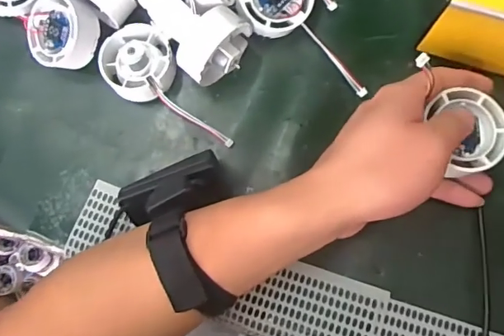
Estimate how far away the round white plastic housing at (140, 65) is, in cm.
35.6
